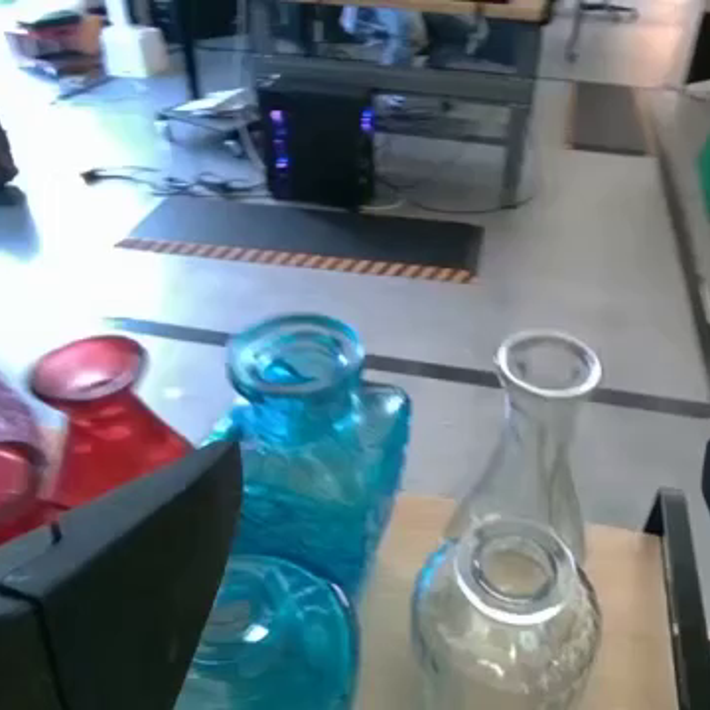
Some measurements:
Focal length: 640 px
Q: Suppose the red vase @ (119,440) gets flicked horizontally so it leaves the picture as soon as possible. Does it go left or right?
A: Left.
Q: Turning the picture 90 degrees anticlockwise into portrait, which half would hold the red vase, the bottom or top?
A: Bottom.
